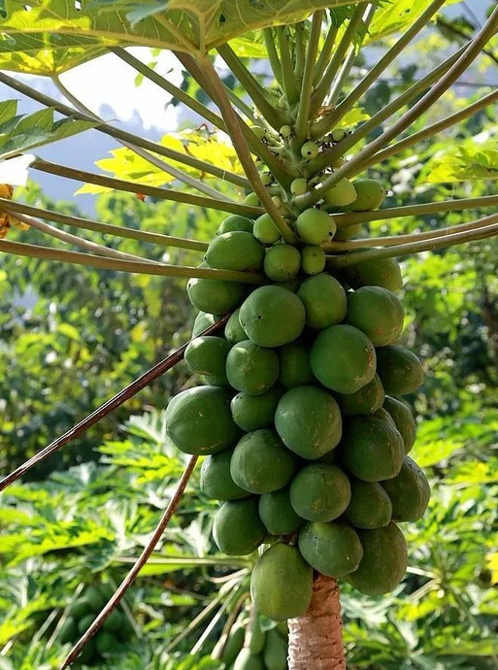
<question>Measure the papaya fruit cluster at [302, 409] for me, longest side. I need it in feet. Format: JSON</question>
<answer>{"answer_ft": 2.6}</answer>
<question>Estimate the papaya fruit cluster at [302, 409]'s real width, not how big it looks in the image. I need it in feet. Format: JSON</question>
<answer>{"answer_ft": 1.7}</answer>
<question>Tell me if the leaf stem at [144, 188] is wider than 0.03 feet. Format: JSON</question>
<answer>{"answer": true}</answer>
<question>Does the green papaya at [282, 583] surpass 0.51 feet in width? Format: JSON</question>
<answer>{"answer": false}</answer>
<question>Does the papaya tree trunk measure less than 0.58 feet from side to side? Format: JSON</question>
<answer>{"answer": true}</answer>
